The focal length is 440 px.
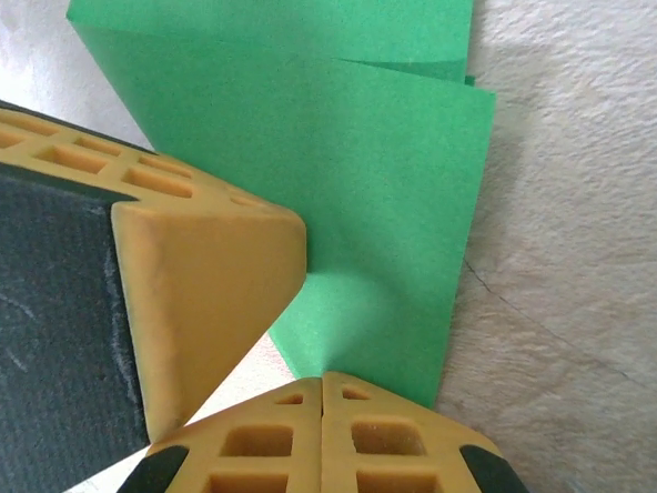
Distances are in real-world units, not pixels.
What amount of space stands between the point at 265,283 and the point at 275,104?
0.109ft

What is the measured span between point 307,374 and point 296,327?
1.1cm

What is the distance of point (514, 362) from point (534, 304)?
0.010m

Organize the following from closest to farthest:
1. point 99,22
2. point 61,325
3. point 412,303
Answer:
point 61,325, point 412,303, point 99,22

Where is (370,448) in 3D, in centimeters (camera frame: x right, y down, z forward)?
(0.7, 3.4, 7.4)

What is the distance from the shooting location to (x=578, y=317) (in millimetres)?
61

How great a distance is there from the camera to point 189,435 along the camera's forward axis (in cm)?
6.7

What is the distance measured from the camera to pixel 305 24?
74 mm

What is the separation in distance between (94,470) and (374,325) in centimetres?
4.9

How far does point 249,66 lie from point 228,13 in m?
0.012

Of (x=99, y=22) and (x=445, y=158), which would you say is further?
(x=99, y=22)

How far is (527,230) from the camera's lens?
62 mm

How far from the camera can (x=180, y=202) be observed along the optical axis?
0.060 metres

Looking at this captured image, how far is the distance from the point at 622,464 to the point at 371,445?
3.7 cm

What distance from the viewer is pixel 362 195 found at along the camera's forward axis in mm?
75

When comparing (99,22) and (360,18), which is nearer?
(360,18)

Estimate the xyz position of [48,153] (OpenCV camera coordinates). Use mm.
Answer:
(-42, -14, 64)

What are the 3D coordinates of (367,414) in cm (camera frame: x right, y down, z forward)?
(0.7, 2.8, 7.3)

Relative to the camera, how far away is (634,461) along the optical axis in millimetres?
62

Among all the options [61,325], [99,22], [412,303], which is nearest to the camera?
[61,325]

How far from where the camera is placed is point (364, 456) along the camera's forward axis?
0.201ft

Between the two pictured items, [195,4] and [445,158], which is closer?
[445,158]

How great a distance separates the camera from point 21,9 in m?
0.133
